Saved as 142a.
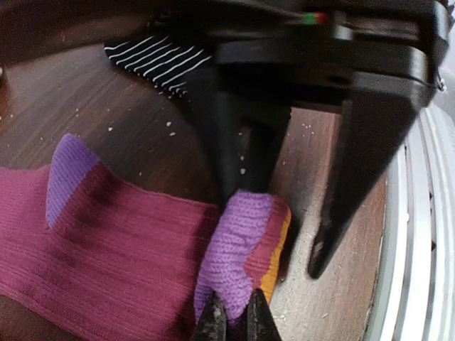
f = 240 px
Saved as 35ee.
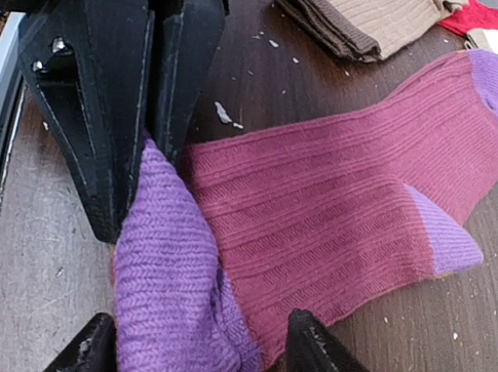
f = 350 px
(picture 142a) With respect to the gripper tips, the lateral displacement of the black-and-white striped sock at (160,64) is 6.8 centimetres to the left.
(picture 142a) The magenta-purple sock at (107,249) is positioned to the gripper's left.
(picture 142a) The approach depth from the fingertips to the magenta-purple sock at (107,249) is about 1.3 centimetres.
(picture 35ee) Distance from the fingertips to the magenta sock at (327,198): 7.2 centimetres.
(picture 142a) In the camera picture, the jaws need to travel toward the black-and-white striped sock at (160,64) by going up.
